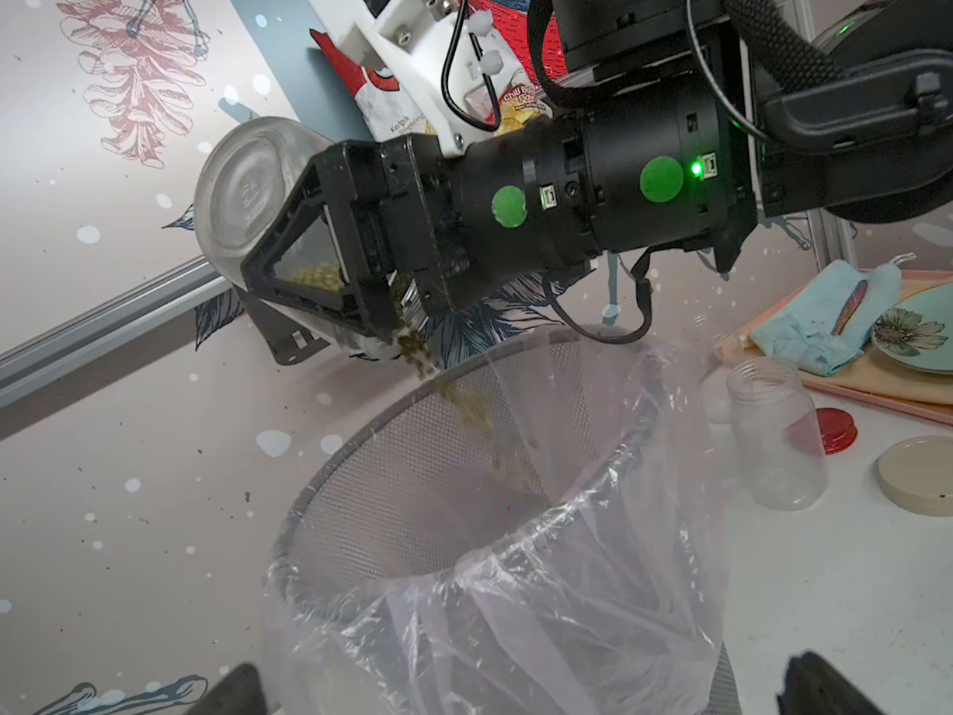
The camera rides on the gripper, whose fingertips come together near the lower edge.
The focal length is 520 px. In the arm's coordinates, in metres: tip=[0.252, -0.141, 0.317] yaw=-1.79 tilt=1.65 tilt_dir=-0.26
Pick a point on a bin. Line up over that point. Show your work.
Bin: at (338, 471)
Where the gripper would land: below the picture
Gap right in the picture ≈ -0.150 m
Gap up in the picture ≈ 0.243 m
Picture right, in the arm's axes = (cos(yaw), sin(yaw)) = (cos(-1.79), sin(-1.79)) = (-0.217, -0.976)
Picture up, in the arm's axes = (-sin(yaw), cos(yaw)) = (0.976, -0.217)
Move = gap right × picture right + gap up × picture up = -0.150 × (-0.217, -0.976) + 0.243 × (0.976, -0.217) = (0.270, 0.094) m
Goal = tip + move = (0.252, -0.141) + (0.270, 0.094) = (0.522, -0.047) m
Distance to move = √(0.270² + 0.094²) = 0.286 m
Lined up to begin with (within 0.02 m)? 0.286 ≥ 0.02, so no
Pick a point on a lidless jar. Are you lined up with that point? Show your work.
Lidless jar: at (245, 189)
Where the gripper would land: below the picture
Gap right in the picture ≈ -0.087 m
Gap up in the picture ≈ 0.195 m
Picture right, in the arm's axes = (cos(yaw), sin(yaw)) = (cos(-1.79), sin(-1.79)) = (-0.217, -0.976)
Picture up, in the arm's axes = (-sin(yaw), cos(yaw)) = (0.976, -0.217)
Move = gap right × picture right + gap up × picture up = -0.087 × (-0.217, -0.976) + 0.195 × (0.976, -0.217) = (0.209, 0.043) m
Goal = tip + move = (0.252, -0.141) + (0.209, 0.043) = (0.461, -0.098) m
Distance to move = √(0.209² + 0.043²) = 0.213 m
Lined up (within 0.02 m)? 0.213 ≥ 0.02, so no
